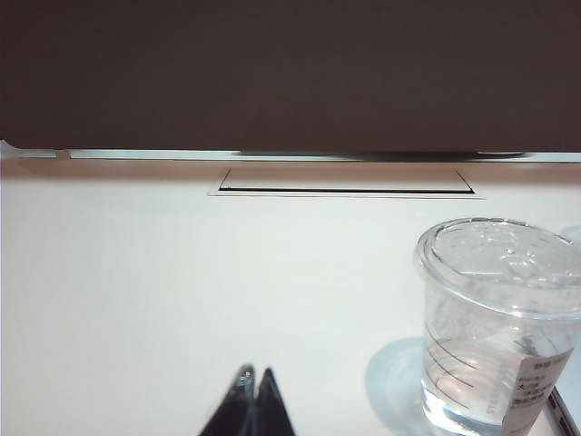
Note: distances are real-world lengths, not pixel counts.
The distance of point (477, 263) from point (410, 407) is about 13 centimeters.
Depth comparison of point (213, 366) and point (477, 263): the farther is point (213, 366).
From point (13, 400) to point (229, 133) it is 51 centimeters.
The range from the camera to point (186, 419) is 28 centimeters.
The distance separating point (213, 366) and point (186, 419) is roughly 5 centimeters.
The range from the camera to point (13, 400) is 29 centimeters.
Between point (309, 257) and point (229, 133), the one that comes first in depth is point (309, 257).
